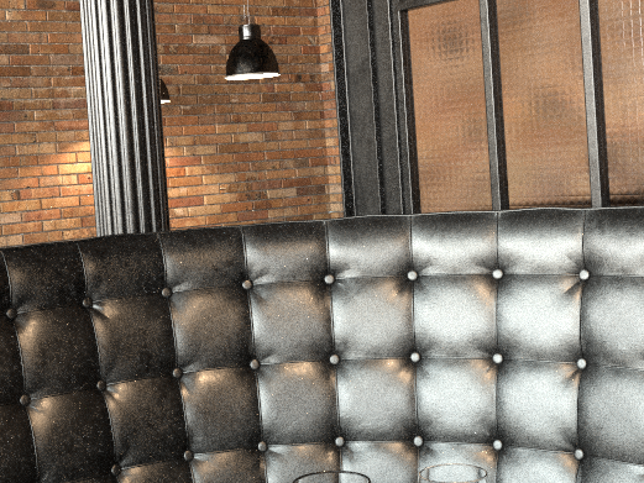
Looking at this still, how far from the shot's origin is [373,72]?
325cm

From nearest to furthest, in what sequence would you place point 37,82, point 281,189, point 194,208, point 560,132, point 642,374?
1. point 642,374
2. point 560,132
3. point 37,82
4. point 194,208
5. point 281,189

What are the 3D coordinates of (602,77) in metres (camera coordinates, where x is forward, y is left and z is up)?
(2.71, -0.67, 0.40)

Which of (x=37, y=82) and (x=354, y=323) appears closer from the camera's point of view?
(x=354, y=323)

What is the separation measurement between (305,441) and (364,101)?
130 cm

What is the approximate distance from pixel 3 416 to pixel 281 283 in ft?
2.18

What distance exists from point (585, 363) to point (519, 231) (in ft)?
0.96

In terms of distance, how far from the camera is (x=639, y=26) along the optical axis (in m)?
2.62

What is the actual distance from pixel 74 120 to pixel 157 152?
14.6 feet

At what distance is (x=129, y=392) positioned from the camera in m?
2.27

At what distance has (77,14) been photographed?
7120mm

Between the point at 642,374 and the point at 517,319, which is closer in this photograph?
the point at 642,374

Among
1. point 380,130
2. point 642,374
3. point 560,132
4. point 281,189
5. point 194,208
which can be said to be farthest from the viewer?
point 281,189

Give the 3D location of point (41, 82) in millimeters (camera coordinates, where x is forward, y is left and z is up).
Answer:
(6964, 1822, 1037)

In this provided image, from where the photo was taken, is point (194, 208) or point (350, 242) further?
point (194, 208)

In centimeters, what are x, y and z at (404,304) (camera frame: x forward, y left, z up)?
(238, -17, -13)

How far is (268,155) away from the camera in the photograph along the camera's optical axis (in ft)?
26.8

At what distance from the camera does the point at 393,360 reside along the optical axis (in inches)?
93.6

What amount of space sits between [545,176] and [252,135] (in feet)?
17.6

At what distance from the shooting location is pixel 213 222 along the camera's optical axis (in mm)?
7866

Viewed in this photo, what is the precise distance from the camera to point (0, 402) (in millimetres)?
2103

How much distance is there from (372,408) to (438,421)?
138mm

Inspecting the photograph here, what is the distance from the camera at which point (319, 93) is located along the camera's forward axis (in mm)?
8508
